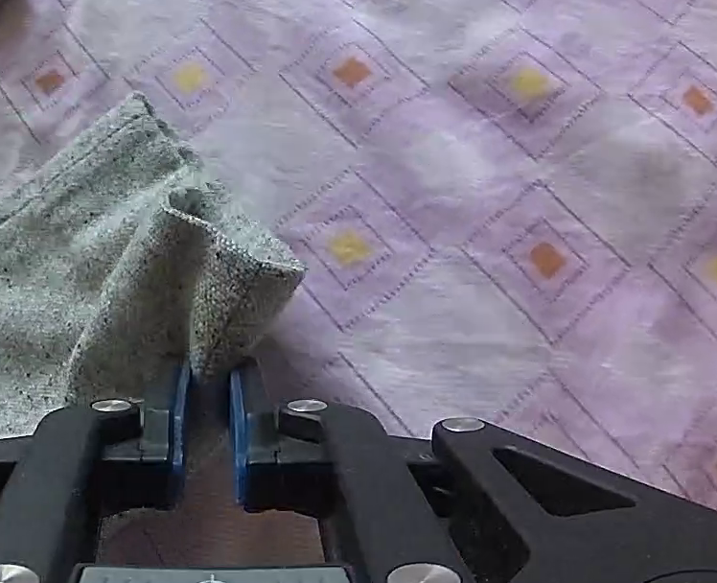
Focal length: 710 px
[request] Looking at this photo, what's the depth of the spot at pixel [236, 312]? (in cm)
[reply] The depth of the spot at pixel [236, 312] is 14.4 cm.
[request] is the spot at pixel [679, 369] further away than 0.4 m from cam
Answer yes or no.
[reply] No.
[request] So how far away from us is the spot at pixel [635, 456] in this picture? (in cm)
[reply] The distance between the lens and the spot at pixel [635, 456] is 18.6 cm.
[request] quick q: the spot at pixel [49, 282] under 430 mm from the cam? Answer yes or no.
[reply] Yes.
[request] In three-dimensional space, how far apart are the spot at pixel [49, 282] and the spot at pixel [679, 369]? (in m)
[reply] Measured point to point, the spot at pixel [49, 282] and the spot at pixel [679, 369] are 0.180 m apart.
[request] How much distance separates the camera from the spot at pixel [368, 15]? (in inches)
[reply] From where the picture was taken, the spot at pixel [368, 15] is about 9.2 in away.
